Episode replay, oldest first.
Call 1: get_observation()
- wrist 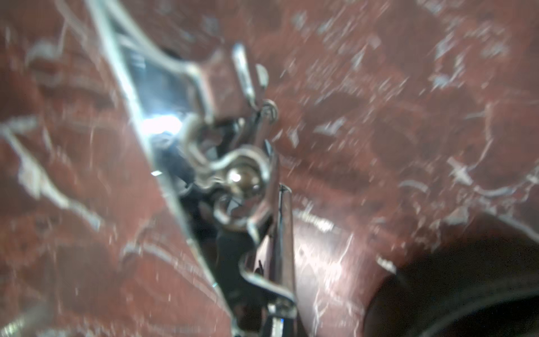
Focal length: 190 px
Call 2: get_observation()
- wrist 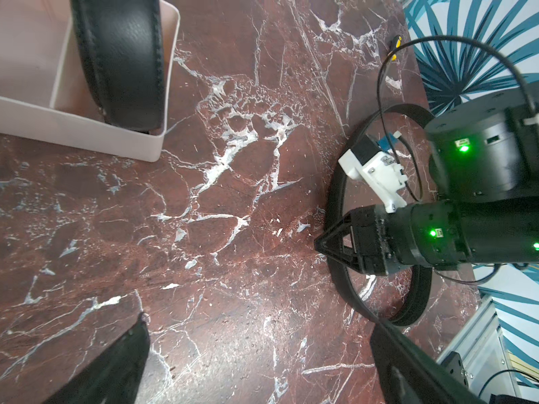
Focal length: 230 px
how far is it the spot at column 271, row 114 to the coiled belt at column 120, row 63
0.226 m
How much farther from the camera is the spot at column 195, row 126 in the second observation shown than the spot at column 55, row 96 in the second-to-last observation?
0.145 m
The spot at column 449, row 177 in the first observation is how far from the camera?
0.110 m
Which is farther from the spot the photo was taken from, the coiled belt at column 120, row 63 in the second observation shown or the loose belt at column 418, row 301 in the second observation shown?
the loose belt
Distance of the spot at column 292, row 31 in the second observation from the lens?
0.365 m
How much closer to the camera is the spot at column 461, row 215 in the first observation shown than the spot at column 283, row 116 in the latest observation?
0.220 m
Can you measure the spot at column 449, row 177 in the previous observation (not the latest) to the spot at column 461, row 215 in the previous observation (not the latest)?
0.025 m
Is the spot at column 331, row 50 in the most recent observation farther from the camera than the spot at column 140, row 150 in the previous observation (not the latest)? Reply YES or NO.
YES
